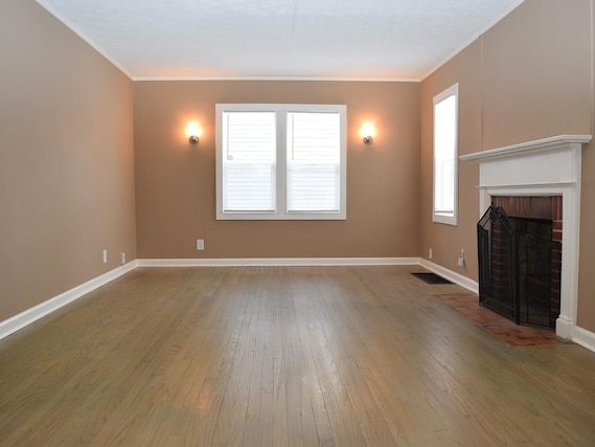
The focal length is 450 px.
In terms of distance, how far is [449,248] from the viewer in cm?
561

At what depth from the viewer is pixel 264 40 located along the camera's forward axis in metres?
5.05

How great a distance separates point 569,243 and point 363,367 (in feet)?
5.82

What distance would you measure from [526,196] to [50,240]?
165 inches

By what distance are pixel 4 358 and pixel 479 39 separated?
5061 millimetres

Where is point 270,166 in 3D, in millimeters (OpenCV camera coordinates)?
(-394, -819, 6578)

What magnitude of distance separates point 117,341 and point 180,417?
136cm

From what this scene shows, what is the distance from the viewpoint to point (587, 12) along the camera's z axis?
3101mm

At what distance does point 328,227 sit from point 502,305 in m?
3.15

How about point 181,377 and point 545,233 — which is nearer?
point 181,377

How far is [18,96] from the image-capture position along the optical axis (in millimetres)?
3608

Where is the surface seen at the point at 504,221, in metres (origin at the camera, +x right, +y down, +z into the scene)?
(1.79, -0.02, 3.90)

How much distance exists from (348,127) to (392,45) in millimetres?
1597

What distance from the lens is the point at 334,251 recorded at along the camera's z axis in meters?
6.75

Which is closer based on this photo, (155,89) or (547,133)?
(547,133)

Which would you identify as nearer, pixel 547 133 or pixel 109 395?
pixel 109 395

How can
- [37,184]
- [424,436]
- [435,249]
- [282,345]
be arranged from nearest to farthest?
[424,436] < [282,345] < [37,184] < [435,249]

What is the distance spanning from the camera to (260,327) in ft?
11.9

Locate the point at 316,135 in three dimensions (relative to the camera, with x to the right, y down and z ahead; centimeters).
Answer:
(28, -128, 662)

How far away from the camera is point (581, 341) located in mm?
3129

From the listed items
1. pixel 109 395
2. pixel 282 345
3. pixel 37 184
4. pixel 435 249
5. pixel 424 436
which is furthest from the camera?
pixel 435 249

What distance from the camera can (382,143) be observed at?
6677 millimetres

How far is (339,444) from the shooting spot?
75.1 inches
